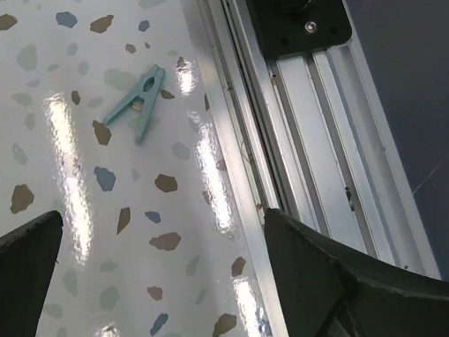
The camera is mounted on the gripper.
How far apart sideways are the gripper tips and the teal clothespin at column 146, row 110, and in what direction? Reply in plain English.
It comes to 1.6 centimeters to the left.

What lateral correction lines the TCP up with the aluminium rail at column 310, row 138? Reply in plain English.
10.3 centimeters to the right to line up with the aluminium rail at column 310, row 138.

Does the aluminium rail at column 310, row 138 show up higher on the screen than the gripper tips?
Yes.

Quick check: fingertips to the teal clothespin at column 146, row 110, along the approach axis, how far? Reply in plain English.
Something like 10.2 centimeters.

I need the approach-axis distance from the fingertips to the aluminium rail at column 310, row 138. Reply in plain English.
I'd say 9.8 centimeters.

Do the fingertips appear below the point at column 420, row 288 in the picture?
No.

